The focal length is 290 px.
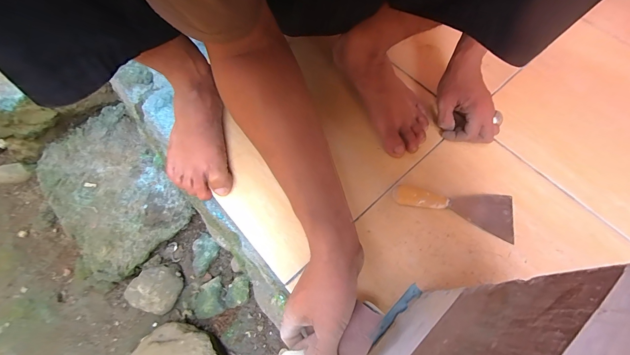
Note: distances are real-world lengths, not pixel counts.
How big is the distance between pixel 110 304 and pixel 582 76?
121.0 centimetres

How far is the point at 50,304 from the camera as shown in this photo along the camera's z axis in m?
0.773

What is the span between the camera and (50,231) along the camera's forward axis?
0.851 metres

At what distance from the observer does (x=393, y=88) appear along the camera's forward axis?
0.456 meters

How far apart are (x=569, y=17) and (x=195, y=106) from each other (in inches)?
16.13

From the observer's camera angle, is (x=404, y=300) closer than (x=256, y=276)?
Yes

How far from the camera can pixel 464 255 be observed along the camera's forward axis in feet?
1.303

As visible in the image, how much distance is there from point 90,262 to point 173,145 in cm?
58.5

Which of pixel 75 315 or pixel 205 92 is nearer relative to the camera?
pixel 205 92

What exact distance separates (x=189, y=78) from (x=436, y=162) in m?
0.379

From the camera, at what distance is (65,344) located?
744 millimetres

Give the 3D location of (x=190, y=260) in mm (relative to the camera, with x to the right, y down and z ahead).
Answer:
(-348, 231, 802)

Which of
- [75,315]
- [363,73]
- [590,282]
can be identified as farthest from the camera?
[75,315]

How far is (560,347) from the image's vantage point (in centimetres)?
12.3

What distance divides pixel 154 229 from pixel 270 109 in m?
0.663

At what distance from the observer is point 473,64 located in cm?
42.7

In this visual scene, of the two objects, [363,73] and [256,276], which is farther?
[256,276]

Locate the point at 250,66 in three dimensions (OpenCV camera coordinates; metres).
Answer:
(-0.061, -0.105, 0.272)

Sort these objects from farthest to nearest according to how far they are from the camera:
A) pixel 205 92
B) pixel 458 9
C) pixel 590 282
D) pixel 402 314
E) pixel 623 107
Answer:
pixel 623 107, pixel 205 92, pixel 402 314, pixel 458 9, pixel 590 282

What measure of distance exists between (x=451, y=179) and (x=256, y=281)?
1.515ft

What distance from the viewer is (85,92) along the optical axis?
23.0cm

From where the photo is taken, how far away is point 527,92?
518 millimetres

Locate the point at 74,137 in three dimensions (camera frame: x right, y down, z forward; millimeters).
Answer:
(-710, -120, 843)
